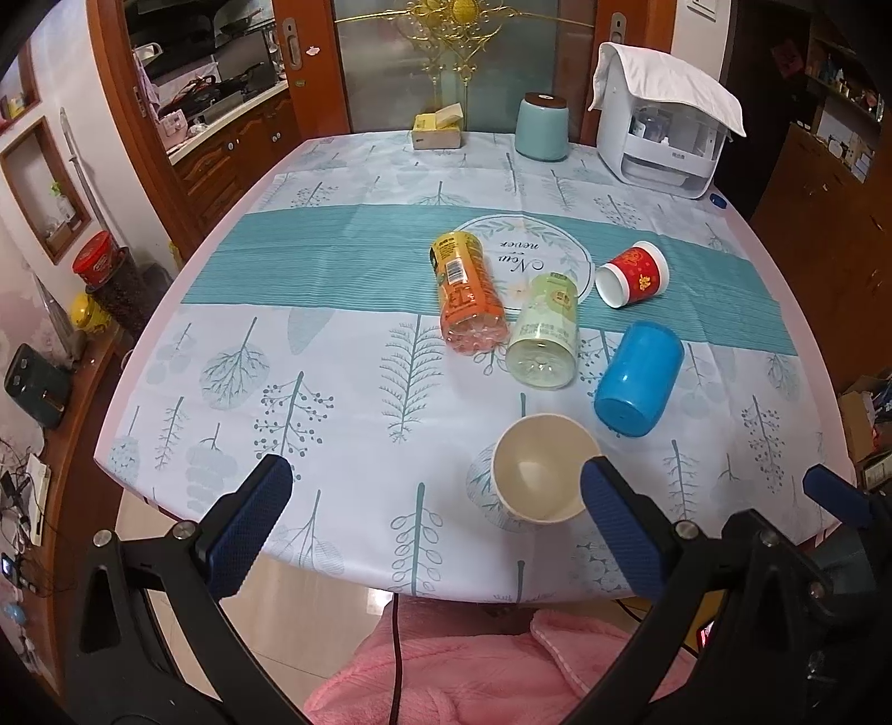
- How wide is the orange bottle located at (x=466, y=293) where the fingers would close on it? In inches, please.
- 2in
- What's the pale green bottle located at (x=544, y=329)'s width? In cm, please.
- 6cm
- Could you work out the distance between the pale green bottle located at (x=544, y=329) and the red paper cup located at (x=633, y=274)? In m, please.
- 0.17m
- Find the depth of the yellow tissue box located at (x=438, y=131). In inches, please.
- 25in
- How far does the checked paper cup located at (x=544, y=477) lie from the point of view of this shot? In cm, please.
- 20cm
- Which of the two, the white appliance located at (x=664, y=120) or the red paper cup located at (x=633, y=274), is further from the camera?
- The white appliance
